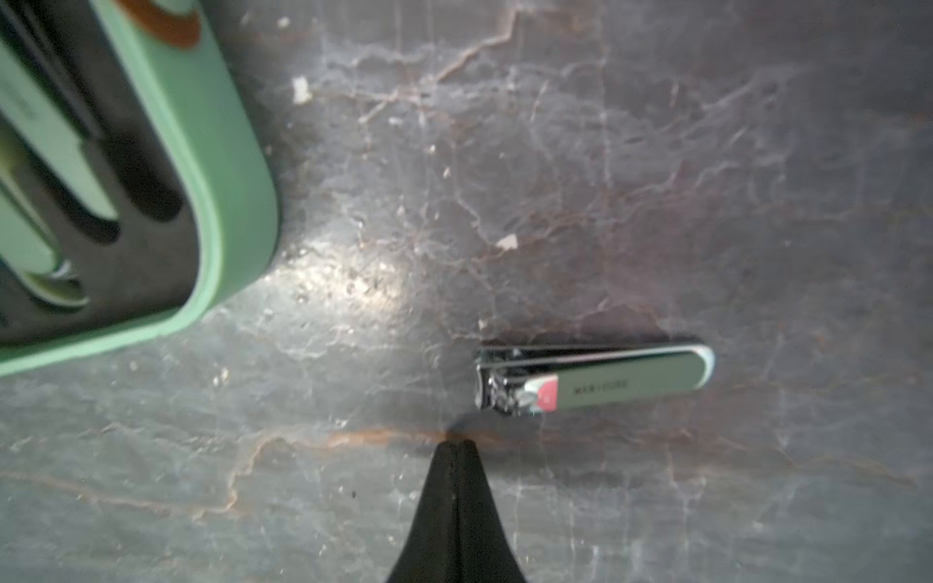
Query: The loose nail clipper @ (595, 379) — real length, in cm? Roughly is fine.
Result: 6 centimeters end to end.
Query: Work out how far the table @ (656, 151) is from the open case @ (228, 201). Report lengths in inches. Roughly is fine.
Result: Estimated: 3 inches.
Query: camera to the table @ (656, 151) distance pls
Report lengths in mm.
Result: Its depth is about 68 millimeters.
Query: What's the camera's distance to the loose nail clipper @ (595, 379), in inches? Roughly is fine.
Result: Somewhere near 3 inches.
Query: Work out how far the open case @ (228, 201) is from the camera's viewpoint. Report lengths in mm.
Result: 66 millimeters.
